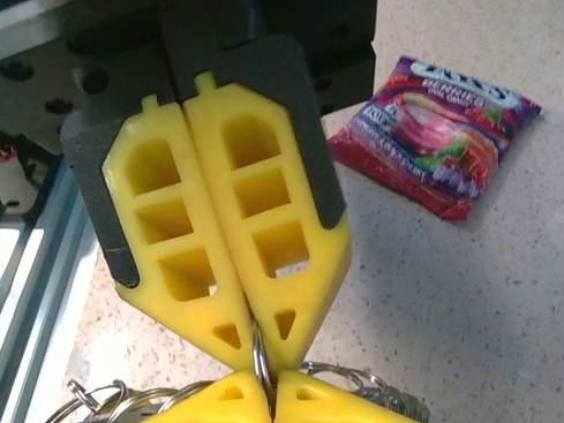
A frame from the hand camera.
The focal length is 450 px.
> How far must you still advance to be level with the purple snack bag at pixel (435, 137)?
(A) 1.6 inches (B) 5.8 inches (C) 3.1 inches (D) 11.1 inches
D
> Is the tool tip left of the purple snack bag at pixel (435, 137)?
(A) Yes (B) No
A
